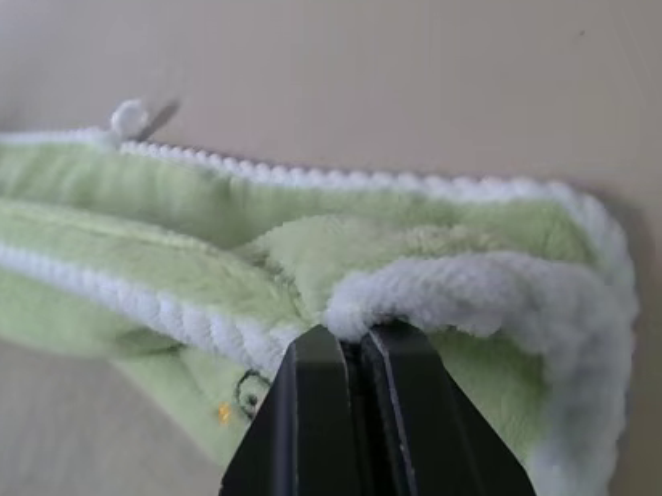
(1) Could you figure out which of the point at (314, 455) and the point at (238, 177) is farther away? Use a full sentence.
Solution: Of the point at (314, 455) and the point at (238, 177), the one farther from the camera is the point at (238, 177).
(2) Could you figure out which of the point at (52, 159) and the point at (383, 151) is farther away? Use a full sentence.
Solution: Of the point at (52, 159) and the point at (383, 151), the one farther from the camera is the point at (52, 159).
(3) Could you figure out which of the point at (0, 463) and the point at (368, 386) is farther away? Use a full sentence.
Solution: Of the point at (0, 463) and the point at (368, 386), the one farther from the camera is the point at (0, 463).
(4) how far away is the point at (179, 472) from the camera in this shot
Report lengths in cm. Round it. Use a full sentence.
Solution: In this image, the depth of the point at (179, 472) is roughly 20 cm.
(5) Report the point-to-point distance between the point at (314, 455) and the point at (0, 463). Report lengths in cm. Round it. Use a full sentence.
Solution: The 3D distance between the point at (314, 455) and the point at (0, 463) comes to 25 cm.
